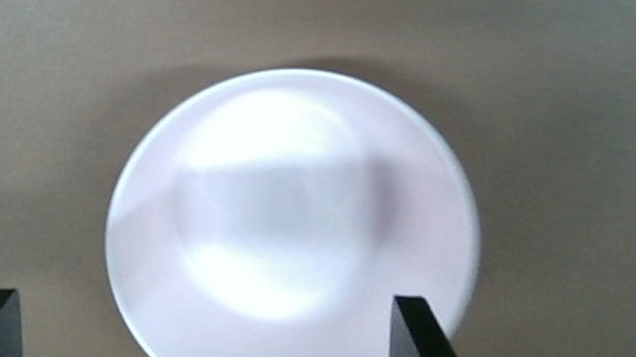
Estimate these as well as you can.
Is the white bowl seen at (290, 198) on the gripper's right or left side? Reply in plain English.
In the photo, the white bowl seen at (290, 198) is found to the right of the gripper.

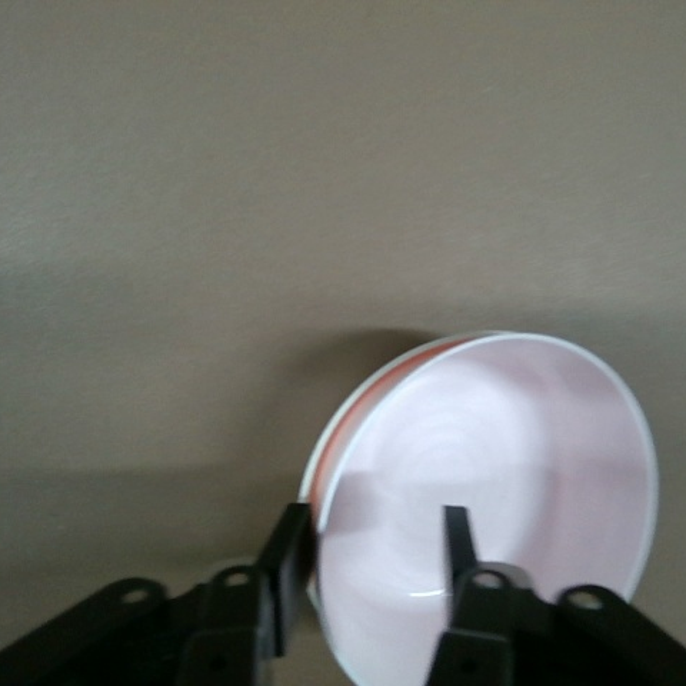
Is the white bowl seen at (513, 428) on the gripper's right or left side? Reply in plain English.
In the photo, the white bowl seen at (513, 428) is found to the right of the gripper.

